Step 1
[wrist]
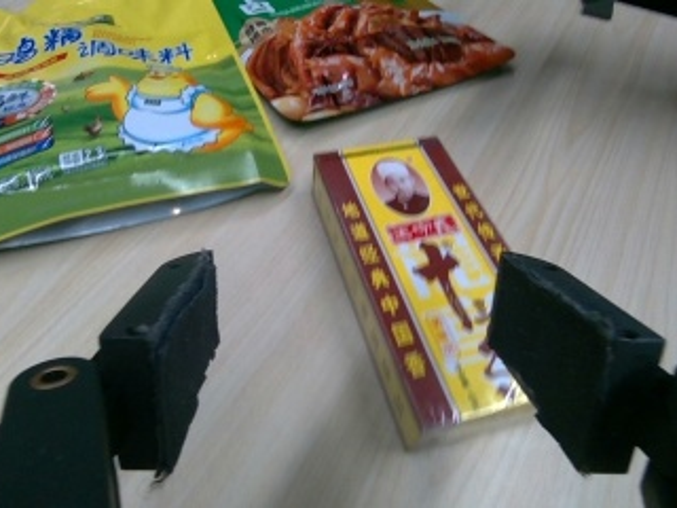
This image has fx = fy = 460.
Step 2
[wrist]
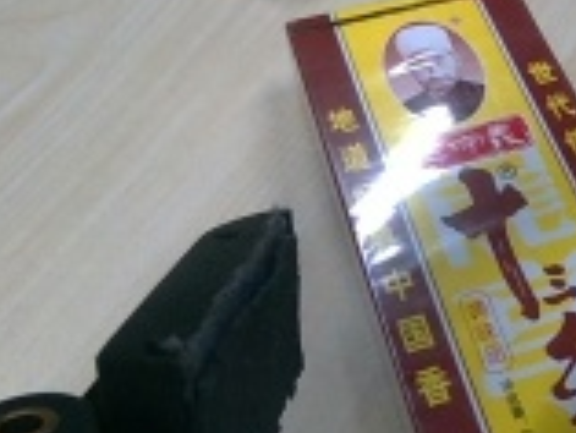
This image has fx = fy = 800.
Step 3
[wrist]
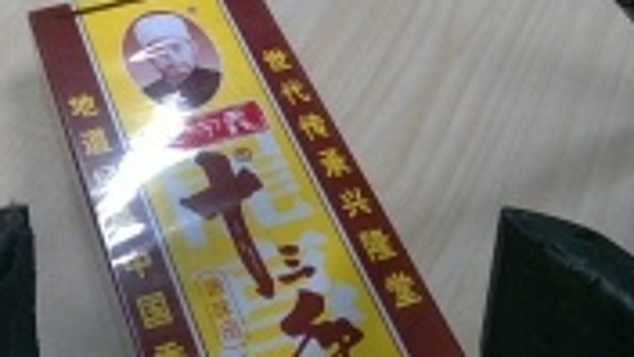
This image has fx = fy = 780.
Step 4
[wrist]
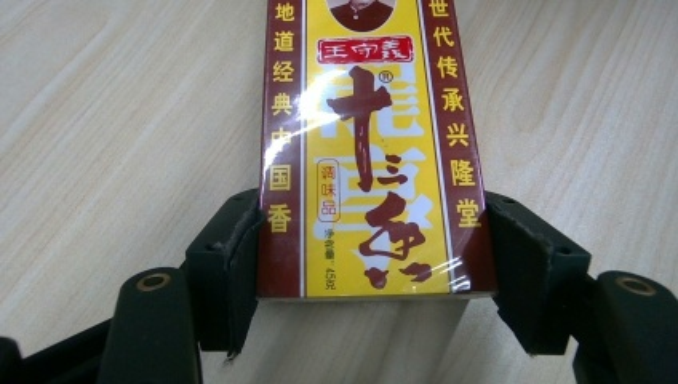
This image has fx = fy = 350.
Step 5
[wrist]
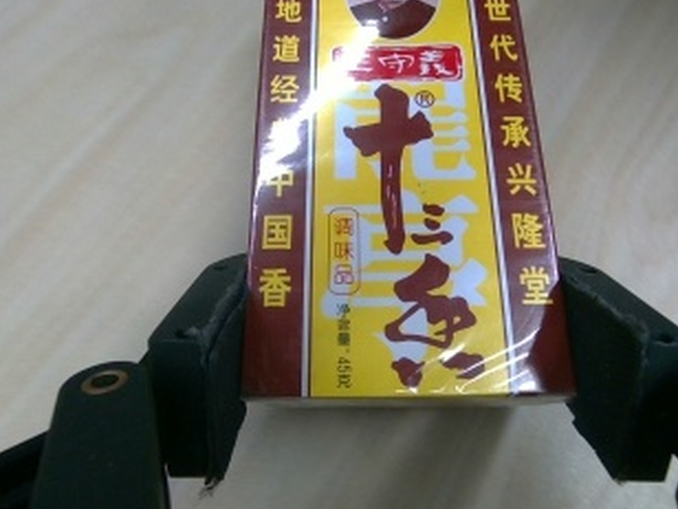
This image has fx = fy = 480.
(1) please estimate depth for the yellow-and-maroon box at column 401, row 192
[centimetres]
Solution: 8.3
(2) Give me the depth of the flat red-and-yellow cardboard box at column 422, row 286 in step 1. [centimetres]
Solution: 16.0
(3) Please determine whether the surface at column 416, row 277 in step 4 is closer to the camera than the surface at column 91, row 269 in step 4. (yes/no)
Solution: yes
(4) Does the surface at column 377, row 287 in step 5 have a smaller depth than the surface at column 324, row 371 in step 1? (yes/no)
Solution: yes
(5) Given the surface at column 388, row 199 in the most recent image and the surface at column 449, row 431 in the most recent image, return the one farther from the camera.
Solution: surface at column 449, row 431 in the most recent image
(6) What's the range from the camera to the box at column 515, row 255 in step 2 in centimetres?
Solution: 15.2
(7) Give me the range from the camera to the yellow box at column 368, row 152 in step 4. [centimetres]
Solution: 8.3
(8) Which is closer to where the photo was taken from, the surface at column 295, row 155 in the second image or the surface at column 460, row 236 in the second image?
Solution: surface at column 460, row 236 in the second image
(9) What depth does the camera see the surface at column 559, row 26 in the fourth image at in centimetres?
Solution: 13.3
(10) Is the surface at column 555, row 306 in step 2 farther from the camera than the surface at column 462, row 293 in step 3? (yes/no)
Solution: no
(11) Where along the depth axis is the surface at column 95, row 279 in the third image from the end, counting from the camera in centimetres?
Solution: 17.5
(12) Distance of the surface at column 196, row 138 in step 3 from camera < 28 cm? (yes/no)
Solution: yes
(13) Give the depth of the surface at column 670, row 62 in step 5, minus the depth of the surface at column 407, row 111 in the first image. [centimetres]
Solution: -11.4
